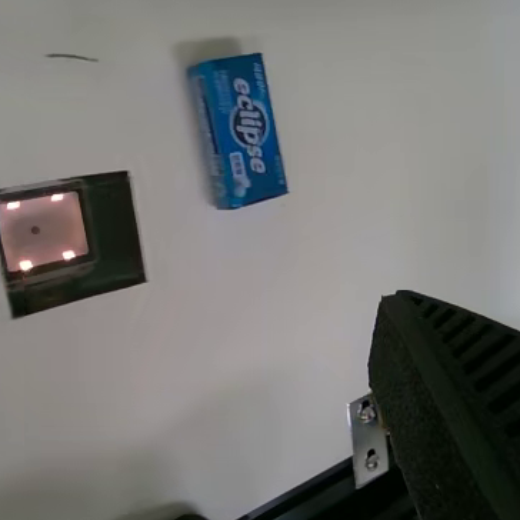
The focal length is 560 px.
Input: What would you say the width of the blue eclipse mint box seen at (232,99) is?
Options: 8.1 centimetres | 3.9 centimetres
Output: 3.9 centimetres
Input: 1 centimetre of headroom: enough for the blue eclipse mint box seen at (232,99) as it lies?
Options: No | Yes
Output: No
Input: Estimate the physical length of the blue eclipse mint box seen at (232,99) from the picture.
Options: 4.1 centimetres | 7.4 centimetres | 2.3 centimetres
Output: 7.4 centimetres
